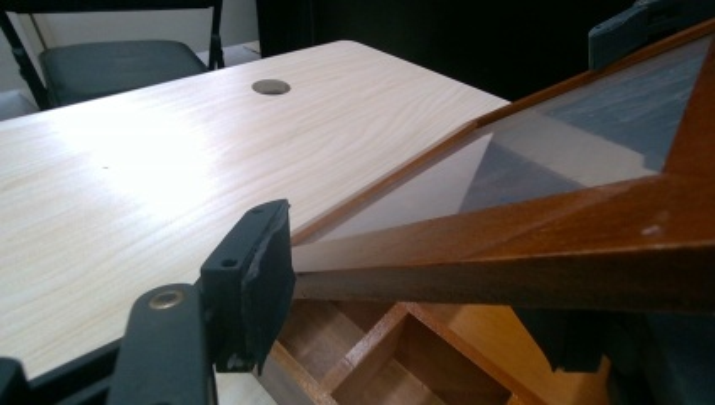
the point at x=194, y=58 distance from viewpoint: 112.0 cm
the point at x=387, y=348 distance from viewpoint: 19.0 cm
the point at x=135, y=183 distance from viewpoint: 31.2 cm
the point at x=102, y=167 distance from viewpoint: 32.2 cm
